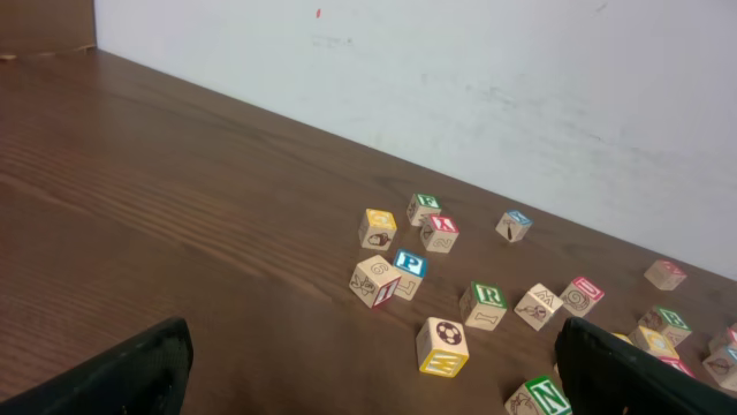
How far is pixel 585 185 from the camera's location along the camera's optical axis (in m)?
0.596

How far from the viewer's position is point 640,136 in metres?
0.549

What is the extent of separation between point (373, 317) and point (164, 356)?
0.805 ft

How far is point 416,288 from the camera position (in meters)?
0.341

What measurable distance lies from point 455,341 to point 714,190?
0.560 m

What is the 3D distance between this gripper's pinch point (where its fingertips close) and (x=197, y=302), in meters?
0.226

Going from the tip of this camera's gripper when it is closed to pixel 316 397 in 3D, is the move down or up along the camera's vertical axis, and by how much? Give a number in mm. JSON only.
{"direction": "down", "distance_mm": 92}

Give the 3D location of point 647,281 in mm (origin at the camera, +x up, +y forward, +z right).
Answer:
(-106, 533, 397)

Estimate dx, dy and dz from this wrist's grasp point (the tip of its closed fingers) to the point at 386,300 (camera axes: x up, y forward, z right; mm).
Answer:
(-50, 245, 14)

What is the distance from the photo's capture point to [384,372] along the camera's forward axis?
27.9 cm

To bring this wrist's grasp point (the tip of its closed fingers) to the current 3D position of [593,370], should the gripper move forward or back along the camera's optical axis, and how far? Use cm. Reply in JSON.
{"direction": "back", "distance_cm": 1.8}

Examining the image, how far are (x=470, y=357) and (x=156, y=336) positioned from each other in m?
0.284

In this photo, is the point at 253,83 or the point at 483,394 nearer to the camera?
the point at 483,394

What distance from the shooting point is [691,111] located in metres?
0.522

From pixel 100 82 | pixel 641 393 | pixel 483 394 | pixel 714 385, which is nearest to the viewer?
pixel 641 393

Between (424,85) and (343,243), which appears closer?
(343,243)

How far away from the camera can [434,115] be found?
581 mm

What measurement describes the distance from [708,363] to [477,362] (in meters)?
0.295

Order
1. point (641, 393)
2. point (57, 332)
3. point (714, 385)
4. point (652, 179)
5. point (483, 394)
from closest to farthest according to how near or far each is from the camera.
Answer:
point (641, 393), point (57, 332), point (483, 394), point (714, 385), point (652, 179)

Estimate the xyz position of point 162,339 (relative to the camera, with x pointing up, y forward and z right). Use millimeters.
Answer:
(-31, 87, -49)

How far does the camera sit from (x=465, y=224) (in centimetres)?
50.3

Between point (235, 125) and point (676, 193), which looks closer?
point (235, 125)

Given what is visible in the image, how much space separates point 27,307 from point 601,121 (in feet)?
2.188

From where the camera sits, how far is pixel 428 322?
11.59 inches

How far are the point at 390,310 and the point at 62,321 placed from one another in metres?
0.236

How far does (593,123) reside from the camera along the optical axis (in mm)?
550

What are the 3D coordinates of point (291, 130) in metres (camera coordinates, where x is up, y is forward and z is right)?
(0.120, 0.580, -0.124)
